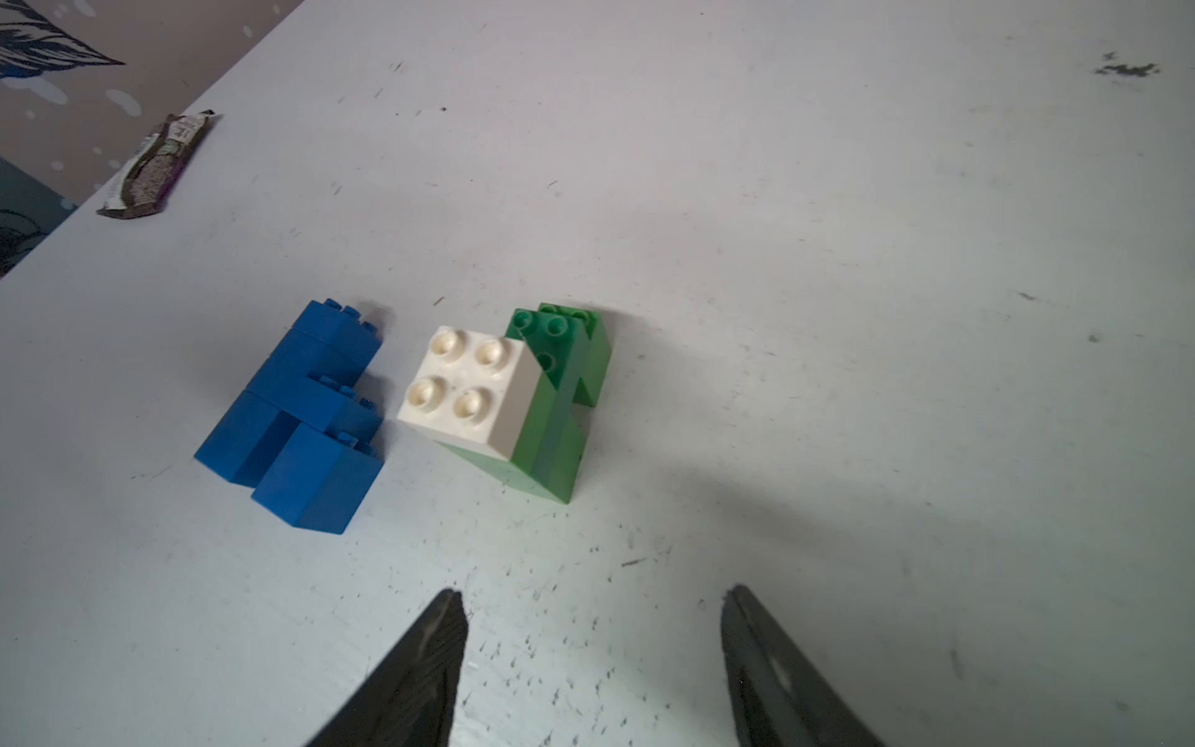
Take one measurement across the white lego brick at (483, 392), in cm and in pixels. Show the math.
Actual size ≈ 3.7 cm
Edge pixels: (419, 368), (528, 409)
Size in the image = √((528 - 419)² + (409 - 368)²) = 116 px
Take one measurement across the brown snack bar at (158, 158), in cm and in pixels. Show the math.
Actual size ≈ 11.1 cm
Edge pixels: (125, 218), (183, 115)
Size in the image = √((183 - 125)² + (218 - 115)²) = 118 px
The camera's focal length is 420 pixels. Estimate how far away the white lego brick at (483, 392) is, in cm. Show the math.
Depth = focal length · actual size / size in the image = 420 · 3.7 / 116 = 13.4 cm
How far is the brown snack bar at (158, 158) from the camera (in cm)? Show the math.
Depth = focal length · actual size / size in the image = 420 · 11.1 / 118 = 39.5 cm
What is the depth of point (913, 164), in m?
0.249
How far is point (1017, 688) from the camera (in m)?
0.148
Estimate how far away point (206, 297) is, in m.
0.316
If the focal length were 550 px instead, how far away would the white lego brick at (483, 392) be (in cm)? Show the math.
Depth = focal length · actual size / size in the image = 550 · 3.7 / 116 = 17.5 cm
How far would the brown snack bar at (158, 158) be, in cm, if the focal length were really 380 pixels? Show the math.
Depth = focal length · actual size / size in the image = 380 · 11.1 / 118 = 35.7 cm
